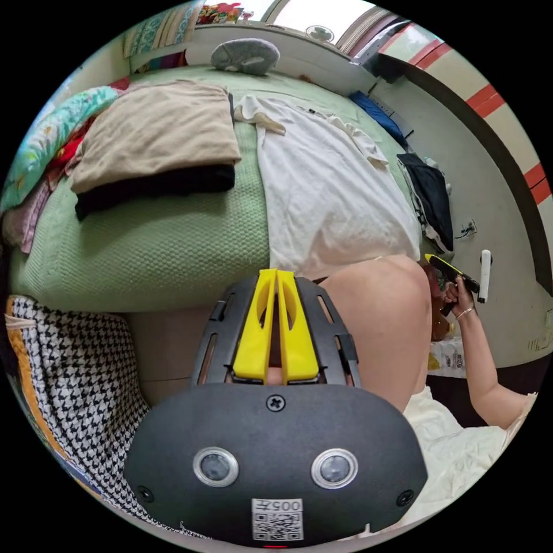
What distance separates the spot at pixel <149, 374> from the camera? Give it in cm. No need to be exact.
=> 57 cm
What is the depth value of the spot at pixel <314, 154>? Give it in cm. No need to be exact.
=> 38 cm
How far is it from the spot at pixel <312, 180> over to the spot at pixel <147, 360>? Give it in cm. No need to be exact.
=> 100 cm
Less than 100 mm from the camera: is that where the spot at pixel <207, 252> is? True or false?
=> False
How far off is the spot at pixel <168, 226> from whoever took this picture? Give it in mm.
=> 232 mm
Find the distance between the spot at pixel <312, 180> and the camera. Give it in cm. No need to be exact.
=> 35 cm
